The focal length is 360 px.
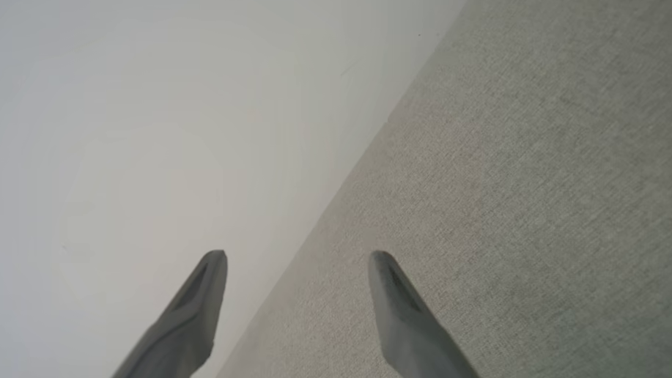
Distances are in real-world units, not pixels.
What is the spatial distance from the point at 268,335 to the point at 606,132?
0.378m

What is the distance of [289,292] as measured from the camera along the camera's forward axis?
41.1 centimetres

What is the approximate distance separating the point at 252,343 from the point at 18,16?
51.0 cm

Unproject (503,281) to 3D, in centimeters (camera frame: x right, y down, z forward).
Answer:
(7.8, 4.4, 17.9)

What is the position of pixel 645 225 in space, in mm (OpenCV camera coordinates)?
(111, 13, 140)

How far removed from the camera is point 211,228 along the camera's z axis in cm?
57.5

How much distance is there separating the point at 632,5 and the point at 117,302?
774 millimetres

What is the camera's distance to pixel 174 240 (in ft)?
1.900

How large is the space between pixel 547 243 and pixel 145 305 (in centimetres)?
68.9

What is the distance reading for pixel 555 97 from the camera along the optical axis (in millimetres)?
193

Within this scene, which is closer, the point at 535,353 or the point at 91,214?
the point at 535,353

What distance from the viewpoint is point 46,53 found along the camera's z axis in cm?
41.9

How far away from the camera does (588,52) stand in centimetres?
18.6

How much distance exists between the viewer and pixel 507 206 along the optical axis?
192 mm

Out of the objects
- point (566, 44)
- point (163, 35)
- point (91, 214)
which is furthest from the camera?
point (91, 214)

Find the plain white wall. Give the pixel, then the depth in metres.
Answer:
(8, 118), 0.450 metres

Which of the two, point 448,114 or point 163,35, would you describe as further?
point 163,35

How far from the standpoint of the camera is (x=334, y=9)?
44.2 cm
